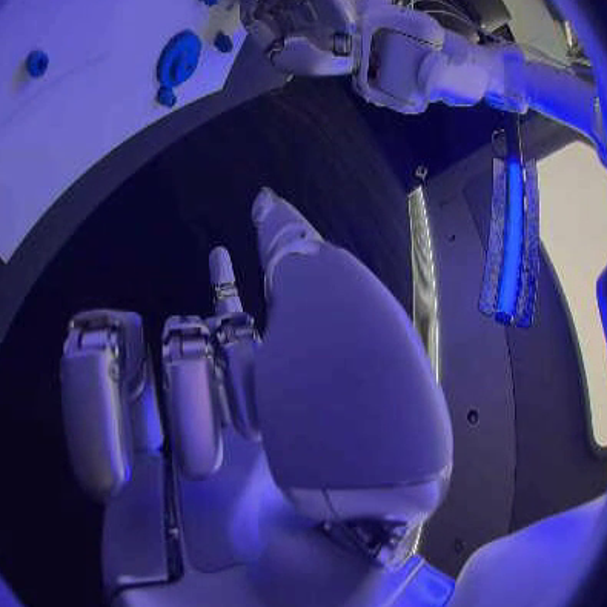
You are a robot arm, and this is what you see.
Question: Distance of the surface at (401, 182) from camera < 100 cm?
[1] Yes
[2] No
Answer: [2]

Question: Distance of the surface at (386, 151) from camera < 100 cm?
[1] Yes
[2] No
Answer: [2]

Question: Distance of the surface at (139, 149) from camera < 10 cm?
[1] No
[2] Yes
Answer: [1]

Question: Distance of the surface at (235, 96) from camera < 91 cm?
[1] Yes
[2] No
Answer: [1]

